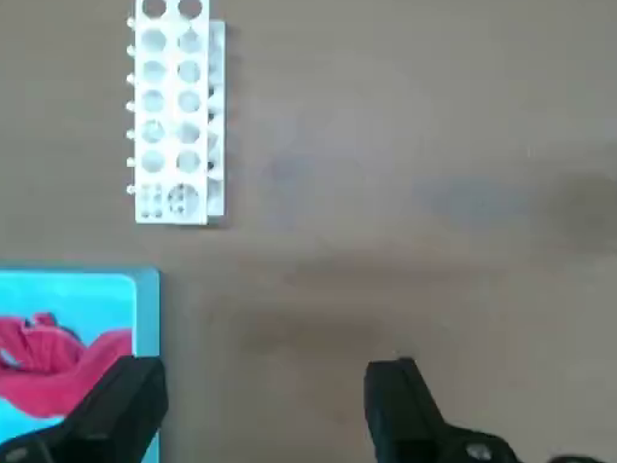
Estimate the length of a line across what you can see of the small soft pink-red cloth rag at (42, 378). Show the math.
True size ≈ 11.0 cm
Endpoints: (37, 416), (51, 316)
Size in pixels = sqrt((51 - 37)^2 + (416 - 316)^2) = 101 px
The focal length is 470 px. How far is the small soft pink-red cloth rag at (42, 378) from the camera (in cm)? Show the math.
Distance from the camera = focal length * true size / size in pixels = 470 * 11.0 / 101 = 51.2 cm
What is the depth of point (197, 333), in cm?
55.4
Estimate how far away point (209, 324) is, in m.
0.55
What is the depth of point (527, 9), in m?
0.52
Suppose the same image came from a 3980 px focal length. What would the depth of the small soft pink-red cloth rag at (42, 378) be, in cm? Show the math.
Distance from the camera = focal length * true size / size in pixels = 3980 * 11.0 / 101 = 433.5 cm
